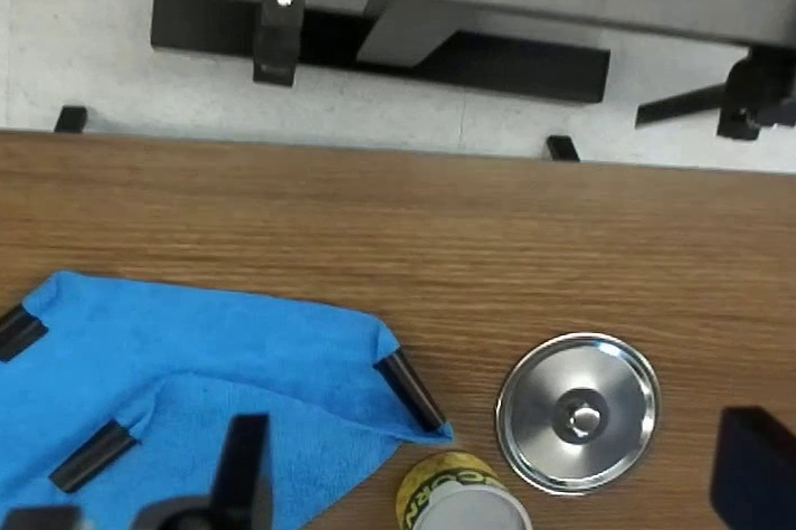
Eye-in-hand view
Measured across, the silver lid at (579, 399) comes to 9.6 cm.
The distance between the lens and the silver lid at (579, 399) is 48.1 cm.
